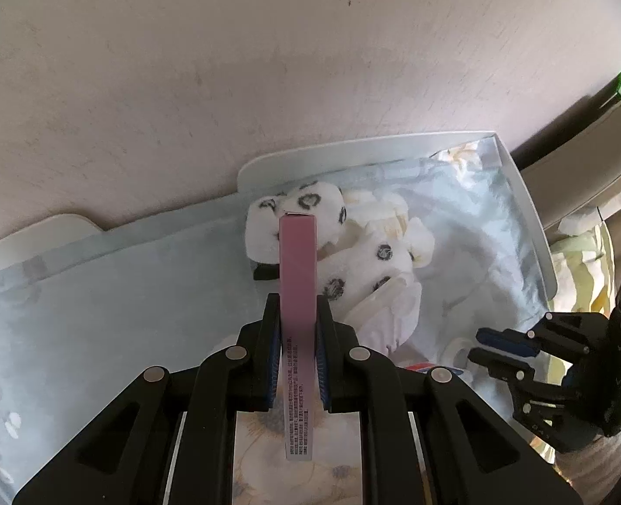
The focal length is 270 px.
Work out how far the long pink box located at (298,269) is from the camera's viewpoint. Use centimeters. I'd say 9.9 centimetres.
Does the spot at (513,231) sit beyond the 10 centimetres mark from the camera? Yes
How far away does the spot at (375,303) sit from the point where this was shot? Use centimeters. 14.4 centimetres or so.
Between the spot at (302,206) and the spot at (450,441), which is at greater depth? That's the spot at (302,206).
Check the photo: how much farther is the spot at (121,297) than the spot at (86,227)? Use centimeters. 2.5 centimetres more distance.
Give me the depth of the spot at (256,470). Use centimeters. Roughly 12.2 centimetres.
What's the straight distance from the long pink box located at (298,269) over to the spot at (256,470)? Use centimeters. I'd say 13.2 centimetres.
